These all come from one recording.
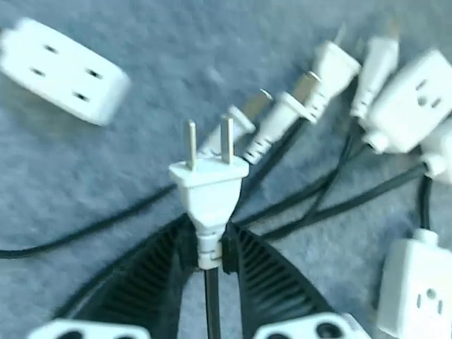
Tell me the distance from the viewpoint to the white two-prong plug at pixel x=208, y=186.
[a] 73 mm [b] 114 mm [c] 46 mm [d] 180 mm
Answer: b
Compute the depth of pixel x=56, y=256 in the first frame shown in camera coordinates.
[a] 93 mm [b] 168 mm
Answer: b
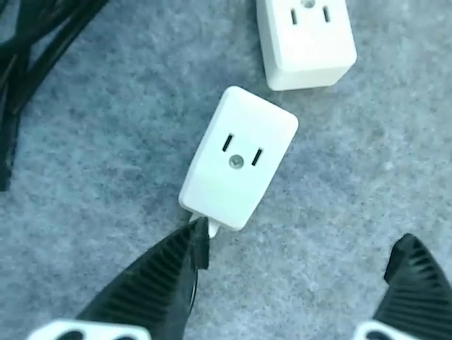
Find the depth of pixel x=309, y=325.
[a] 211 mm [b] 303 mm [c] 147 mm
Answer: c
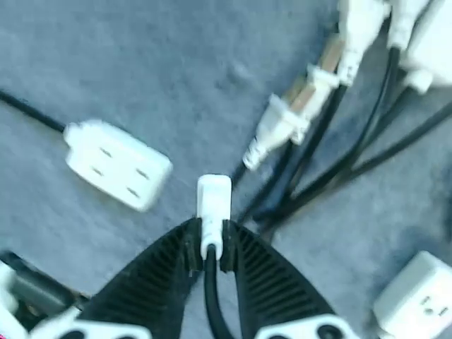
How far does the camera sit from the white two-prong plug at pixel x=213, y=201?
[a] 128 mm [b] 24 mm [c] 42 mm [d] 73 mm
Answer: a
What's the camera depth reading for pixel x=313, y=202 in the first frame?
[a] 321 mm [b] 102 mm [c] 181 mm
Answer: c
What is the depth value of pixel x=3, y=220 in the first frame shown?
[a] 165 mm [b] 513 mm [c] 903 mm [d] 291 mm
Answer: a
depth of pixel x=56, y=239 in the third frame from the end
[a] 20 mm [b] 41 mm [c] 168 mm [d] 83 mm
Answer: c
